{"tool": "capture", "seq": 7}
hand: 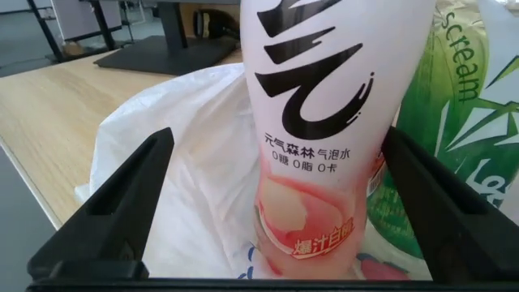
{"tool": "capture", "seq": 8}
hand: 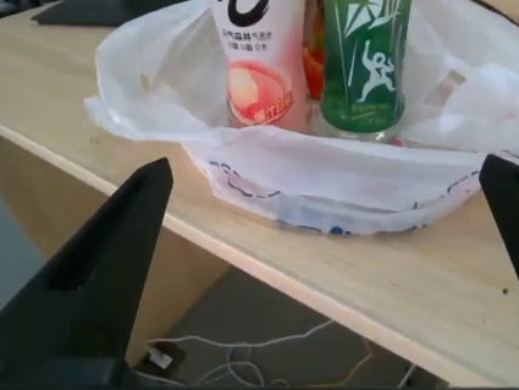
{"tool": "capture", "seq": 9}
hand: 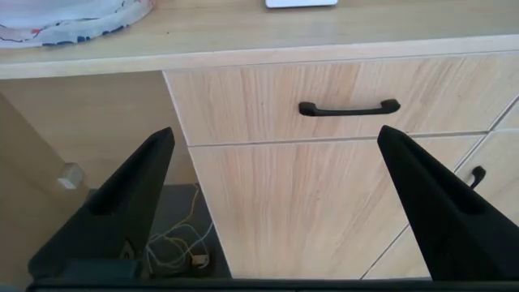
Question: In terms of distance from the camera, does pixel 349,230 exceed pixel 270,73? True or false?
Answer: True.

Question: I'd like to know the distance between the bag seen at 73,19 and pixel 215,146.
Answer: 0.230 meters.

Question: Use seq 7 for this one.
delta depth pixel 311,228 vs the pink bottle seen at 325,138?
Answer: 0.027 meters.

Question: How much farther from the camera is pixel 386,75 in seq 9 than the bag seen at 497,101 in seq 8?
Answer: 0.065 meters.

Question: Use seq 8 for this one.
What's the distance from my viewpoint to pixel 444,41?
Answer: 0.295 meters.

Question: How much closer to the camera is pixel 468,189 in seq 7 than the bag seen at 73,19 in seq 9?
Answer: 0.213 meters.

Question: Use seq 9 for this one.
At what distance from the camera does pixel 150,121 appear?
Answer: 0.972 meters.

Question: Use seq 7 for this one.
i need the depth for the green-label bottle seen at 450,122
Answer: 0.107 meters.

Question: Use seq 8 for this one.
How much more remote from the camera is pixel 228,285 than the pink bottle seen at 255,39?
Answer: 1.104 meters.

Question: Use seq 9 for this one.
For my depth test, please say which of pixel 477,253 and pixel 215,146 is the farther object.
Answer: Pixel 215,146.

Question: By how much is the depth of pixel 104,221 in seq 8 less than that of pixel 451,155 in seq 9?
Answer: 0.382 meters.

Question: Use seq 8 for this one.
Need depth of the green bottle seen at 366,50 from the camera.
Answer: 0.264 meters.

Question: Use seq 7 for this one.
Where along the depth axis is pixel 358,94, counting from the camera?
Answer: 0.074 meters.

